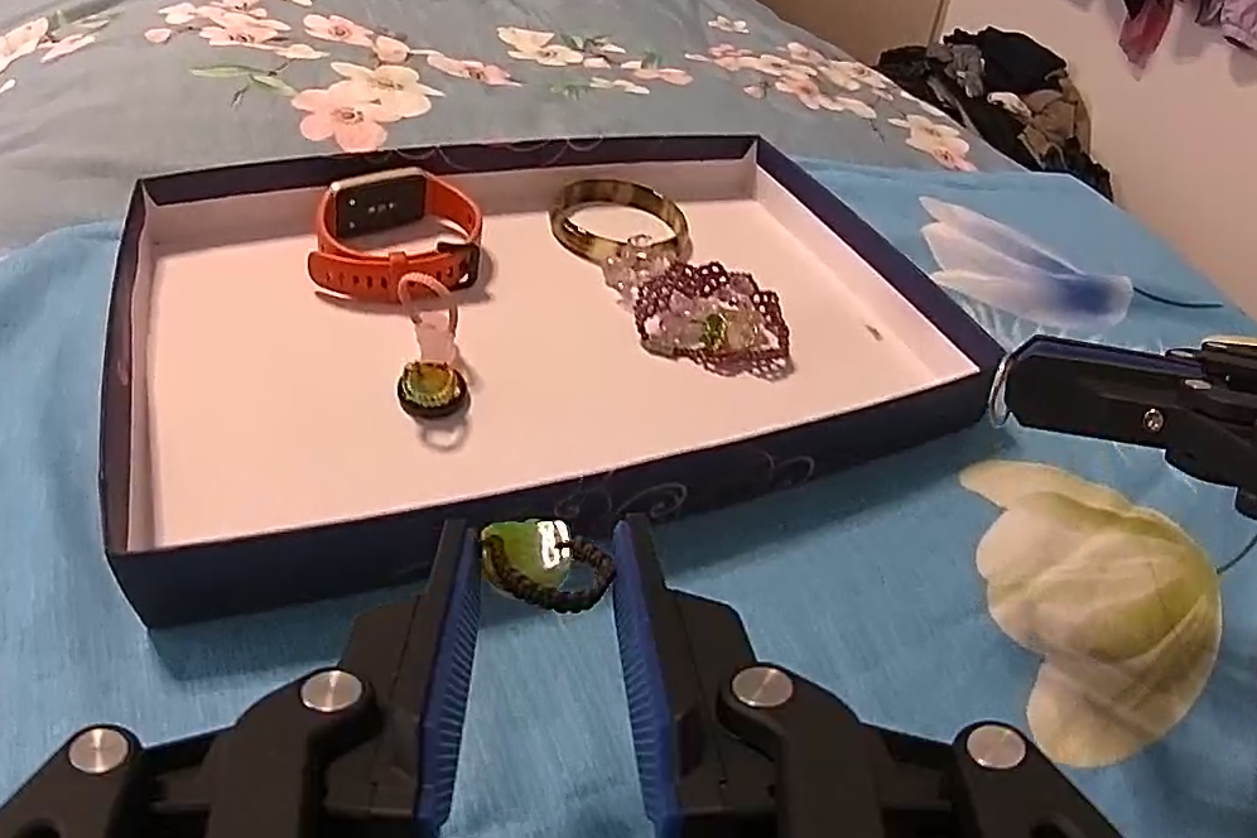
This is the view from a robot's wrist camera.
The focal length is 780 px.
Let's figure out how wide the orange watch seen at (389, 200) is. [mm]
69 mm

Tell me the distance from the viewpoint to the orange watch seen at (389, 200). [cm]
31.4 cm

